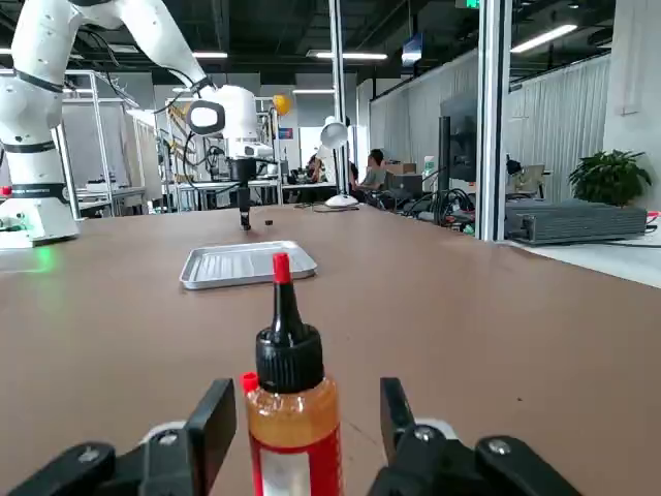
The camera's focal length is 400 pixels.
From the lens, the oil bottle at (293,413) is about 127 millimetres away.
The oil bottle at (293,413) lies at a distance from the surface at (366,302) of about 350 millimetres.
From where the picture was taken, the surface at (118,273) is about 669 millimetres away.
Measured from the camera, the farther of the surface at (318,274) and the surface at (44,404) is the surface at (318,274).
